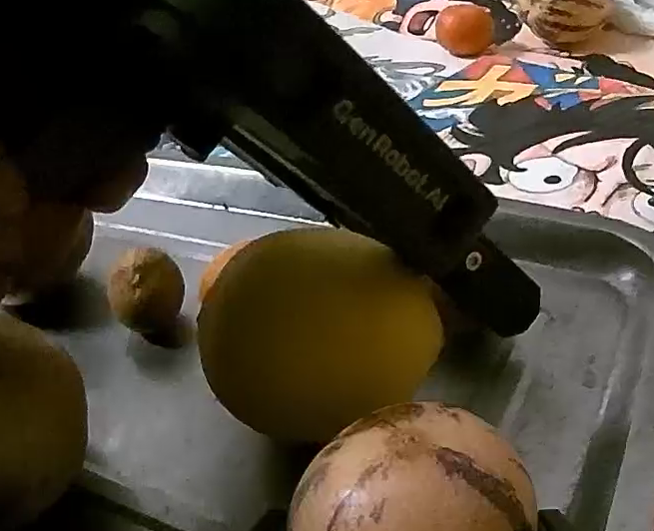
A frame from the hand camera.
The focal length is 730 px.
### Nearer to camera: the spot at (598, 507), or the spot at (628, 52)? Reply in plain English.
The spot at (598, 507) is nearer the lens.

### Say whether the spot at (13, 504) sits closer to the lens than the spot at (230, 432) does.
yes

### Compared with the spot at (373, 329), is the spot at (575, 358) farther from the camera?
yes

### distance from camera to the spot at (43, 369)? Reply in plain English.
Roughly 7.0 inches from the viewpoint.

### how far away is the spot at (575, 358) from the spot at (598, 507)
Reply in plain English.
~2.5 inches

